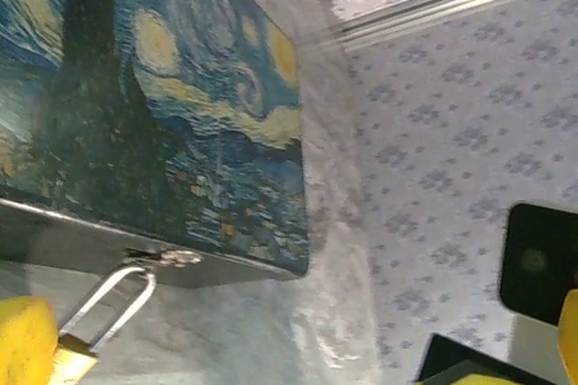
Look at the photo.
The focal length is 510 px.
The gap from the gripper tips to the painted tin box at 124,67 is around 15.1 cm.
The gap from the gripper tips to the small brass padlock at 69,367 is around 18.2 cm.
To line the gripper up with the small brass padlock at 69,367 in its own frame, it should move 10.4 cm left and 12.1 cm down.
